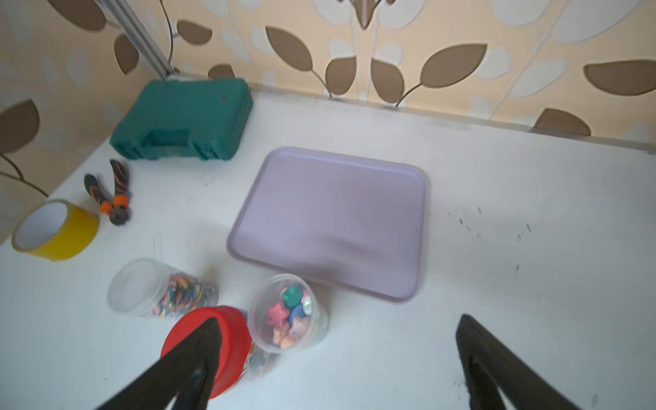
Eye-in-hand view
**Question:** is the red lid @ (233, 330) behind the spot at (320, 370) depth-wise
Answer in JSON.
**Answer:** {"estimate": false}

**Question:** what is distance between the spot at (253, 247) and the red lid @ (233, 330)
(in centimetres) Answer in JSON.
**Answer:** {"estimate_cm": 17.8}

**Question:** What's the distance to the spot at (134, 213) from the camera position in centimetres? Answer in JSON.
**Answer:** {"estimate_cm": 45.2}

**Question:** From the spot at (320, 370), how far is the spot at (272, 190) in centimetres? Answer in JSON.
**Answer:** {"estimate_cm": 28.4}

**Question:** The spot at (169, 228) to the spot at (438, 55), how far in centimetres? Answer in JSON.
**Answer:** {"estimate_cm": 57.9}

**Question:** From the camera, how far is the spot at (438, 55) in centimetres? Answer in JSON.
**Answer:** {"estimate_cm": 42.3}

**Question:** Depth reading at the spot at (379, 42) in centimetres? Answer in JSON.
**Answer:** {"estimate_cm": 43.6}

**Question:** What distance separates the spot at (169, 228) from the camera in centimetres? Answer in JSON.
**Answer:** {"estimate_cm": 42.5}

